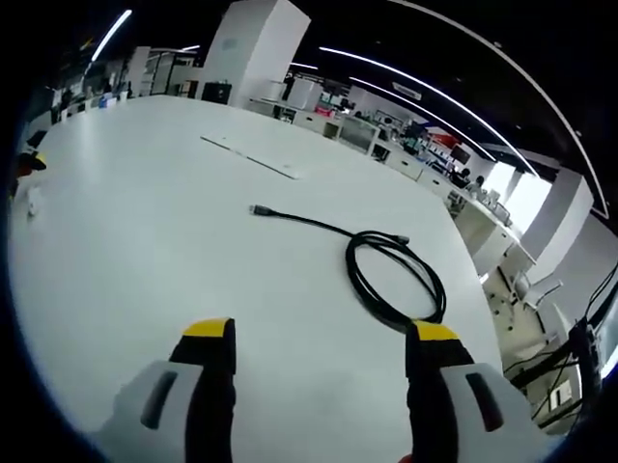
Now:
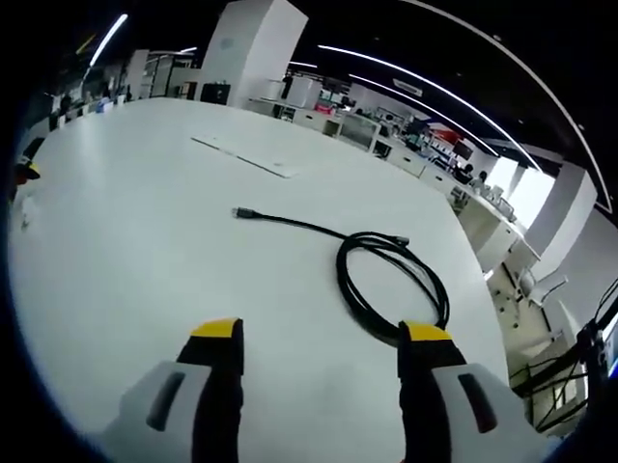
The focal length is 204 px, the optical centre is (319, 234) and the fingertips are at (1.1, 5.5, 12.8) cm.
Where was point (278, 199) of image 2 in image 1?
[288, 198]
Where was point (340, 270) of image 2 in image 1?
[350, 266]
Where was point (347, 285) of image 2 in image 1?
[359, 280]
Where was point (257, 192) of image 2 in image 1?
[267, 192]
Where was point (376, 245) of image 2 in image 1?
[380, 243]
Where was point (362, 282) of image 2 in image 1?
[372, 278]
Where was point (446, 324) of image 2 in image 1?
[443, 315]
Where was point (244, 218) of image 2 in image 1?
[259, 215]
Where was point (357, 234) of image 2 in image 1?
[363, 233]
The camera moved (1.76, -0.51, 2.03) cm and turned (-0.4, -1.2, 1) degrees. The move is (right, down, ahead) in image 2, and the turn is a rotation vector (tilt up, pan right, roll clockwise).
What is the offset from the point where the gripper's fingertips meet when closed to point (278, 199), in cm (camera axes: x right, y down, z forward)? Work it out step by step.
Same point in image 1: (288, 198)
Lens distortion: small
With the camera's turn undone = (288, 198) rotated by (0.4, 1.2, -1) degrees = (292, 197)
Parallax in x = 292 - 278 = 14 px
Pixels from centre = 292 - 319 = -27 px
Depth = (focal length * move right - pixels from centre * move ahead) / parallax = (204 * 1.76 - (-27) * 2.03) / 14 = (359.04 - (-54.81)) / 14 = 413.85 / 14 = 29.6 cm
Right of the camera ~ -6.1 cm
Down from the camera ~ -5.2 cm
From the fingertips = (right, down, depth) - fingertips = (-6.1, -5.2, 29.6) - (1.1, 5.5, 12.8) = (-7.2, -10.7, 16.8) cm
Between the fingers? no
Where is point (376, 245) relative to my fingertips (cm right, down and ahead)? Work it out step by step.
Same point in image 1: (380, 243)
Lens distortion: small
With the camera's turn undone = (380, 243) rotated by (0.4, 1.2, -1) degrees = (385, 241)
Parallax in x = 385 - 376 = 9 px, too small to triangulate
Estimated depth ~ 26.0 cm
Right of the camera ~ 7.4 cm
Down from the camera ~ 1.5 cm
From the fingertips = (right, down, depth) - fingertips = (7.4, 1.5, 26.0) - (1.1, 5.5, 12.8) = (6.3, -4.0, 13.2) cm
Between the fingers? no
